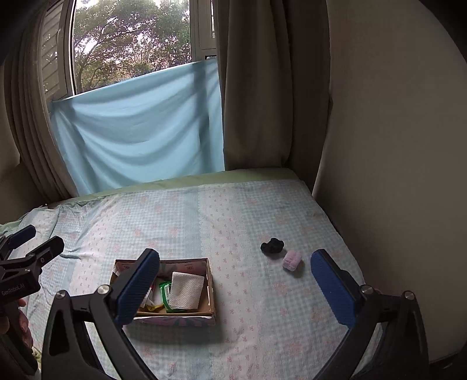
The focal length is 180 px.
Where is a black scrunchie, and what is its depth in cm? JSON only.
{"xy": [272, 245], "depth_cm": 57.5}
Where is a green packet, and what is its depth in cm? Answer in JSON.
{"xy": [165, 294], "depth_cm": 44.0}
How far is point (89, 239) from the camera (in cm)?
63.6
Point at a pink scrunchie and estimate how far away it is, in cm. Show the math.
Location: (292, 261)
Opposite edges: (286, 270), (297, 251)
Apparent span = √((297 - 286)² + (270 - 251)²) = 22 px
Real span ≈ 6.9 cm
Depth = focal length · real span / apparent span = 180 · 6.9 / 22 = 56.5 cm
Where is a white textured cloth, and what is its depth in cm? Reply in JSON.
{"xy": [187, 289], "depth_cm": 45.5}
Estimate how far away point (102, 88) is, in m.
0.71
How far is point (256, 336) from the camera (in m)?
0.39
